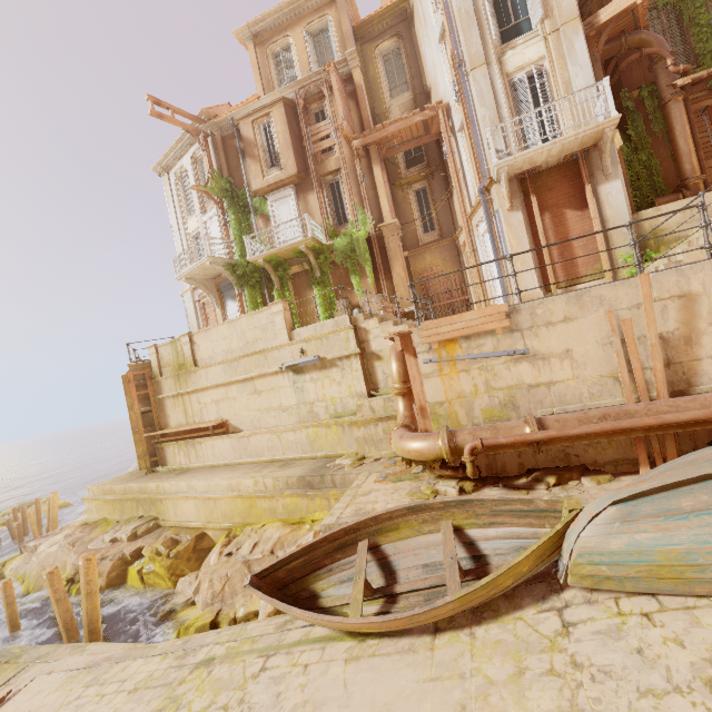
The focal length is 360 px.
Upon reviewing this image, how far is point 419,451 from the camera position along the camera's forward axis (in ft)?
22.2

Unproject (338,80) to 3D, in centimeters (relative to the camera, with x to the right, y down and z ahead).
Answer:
(-80, -1277, 1652)

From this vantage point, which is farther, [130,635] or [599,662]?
[130,635]

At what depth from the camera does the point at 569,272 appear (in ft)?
38.1

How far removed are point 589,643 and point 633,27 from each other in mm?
17595

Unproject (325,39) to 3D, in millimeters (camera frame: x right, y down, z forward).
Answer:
(-1571, -16253, 18281)

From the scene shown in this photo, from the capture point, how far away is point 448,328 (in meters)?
7.11

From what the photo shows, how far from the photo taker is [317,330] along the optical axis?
486 inches

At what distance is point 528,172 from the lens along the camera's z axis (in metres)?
11.4

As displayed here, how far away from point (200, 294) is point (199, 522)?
14536 mm

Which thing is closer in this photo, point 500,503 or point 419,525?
point 500,503

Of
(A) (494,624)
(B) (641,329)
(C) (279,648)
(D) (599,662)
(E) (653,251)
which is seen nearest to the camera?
(D) (599,662)

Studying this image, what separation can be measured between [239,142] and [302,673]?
74.0 feet

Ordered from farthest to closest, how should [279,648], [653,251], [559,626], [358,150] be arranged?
[358,150] → [653,251] → [279,648] → [559,626]

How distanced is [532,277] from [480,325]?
242 inches

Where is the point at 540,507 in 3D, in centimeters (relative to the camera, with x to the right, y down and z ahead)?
(263, 217, 509)

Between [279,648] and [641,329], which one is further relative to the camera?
[641,329]

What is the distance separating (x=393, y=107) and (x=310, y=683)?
889 inches

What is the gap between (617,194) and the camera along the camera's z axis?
10680mm

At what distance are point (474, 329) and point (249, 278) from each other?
1497 cm

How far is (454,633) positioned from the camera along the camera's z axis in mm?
4715

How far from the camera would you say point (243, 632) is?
21.5 feet

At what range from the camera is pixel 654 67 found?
11.9m
